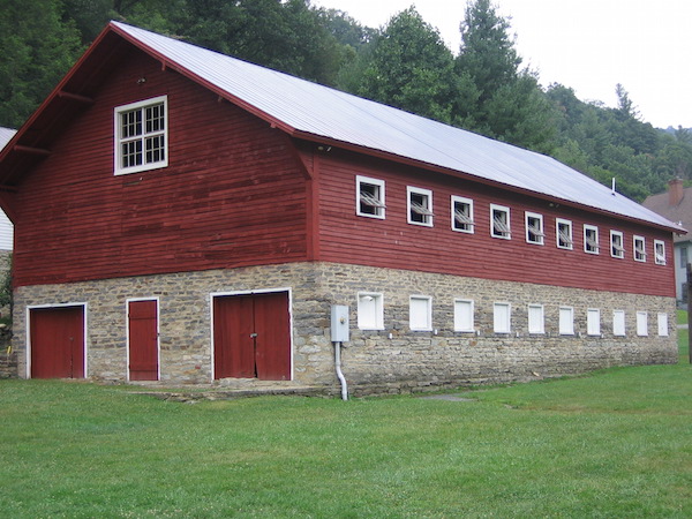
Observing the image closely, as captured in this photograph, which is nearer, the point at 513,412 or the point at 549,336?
the point at 513,412

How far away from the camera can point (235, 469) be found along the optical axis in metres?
12.4

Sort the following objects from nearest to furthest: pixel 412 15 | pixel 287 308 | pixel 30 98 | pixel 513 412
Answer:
1. pixel 513 412
2. pixel 287 308
3. pixel 30 98
4. pixel 412 15

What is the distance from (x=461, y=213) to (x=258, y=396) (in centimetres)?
1013

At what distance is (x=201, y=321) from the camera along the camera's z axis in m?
24.8

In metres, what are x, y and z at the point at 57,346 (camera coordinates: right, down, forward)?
(-8.50, 2.56, 28.09)

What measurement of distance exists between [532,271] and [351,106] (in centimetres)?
820

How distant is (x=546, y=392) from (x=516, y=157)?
16.4m

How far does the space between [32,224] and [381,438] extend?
57.1ft

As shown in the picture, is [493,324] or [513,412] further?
[493,324]

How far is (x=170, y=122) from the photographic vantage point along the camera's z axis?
25.9 m

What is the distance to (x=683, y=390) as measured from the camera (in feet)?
76.6

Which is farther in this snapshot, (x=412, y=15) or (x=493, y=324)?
(x=412, y=15)

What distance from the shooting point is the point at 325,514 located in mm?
9969

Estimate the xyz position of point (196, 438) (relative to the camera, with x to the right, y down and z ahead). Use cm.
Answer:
(-239, 287, 1530)

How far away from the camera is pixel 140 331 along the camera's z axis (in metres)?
26.0

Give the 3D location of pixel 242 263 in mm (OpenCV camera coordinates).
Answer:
(-2599, 102, 24047)

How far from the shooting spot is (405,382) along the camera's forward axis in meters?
25.0

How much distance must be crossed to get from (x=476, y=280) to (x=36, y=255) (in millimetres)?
13250

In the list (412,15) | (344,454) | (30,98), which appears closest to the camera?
(344,454)

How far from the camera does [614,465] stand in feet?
39.6

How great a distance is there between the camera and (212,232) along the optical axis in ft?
81.1

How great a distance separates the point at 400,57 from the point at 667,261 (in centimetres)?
2652
